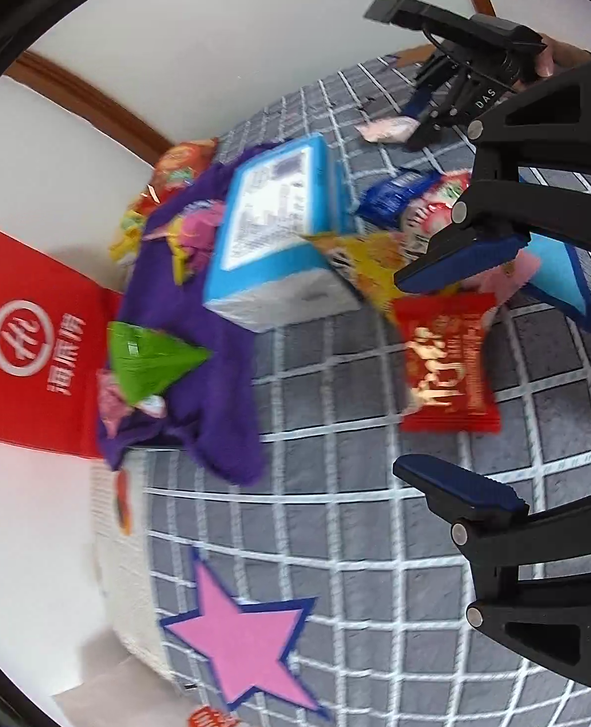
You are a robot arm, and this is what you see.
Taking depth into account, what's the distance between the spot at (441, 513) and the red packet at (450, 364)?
3.1in
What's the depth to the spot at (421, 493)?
5.6in
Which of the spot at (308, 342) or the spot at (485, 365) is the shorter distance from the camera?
The spot at (485, 365)
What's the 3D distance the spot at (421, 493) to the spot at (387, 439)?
1.4in
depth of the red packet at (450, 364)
5.3in
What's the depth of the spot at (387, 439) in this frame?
6.4in
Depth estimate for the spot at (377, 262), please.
5.6in
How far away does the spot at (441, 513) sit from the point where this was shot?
3.0in
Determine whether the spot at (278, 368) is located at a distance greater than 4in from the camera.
Yep
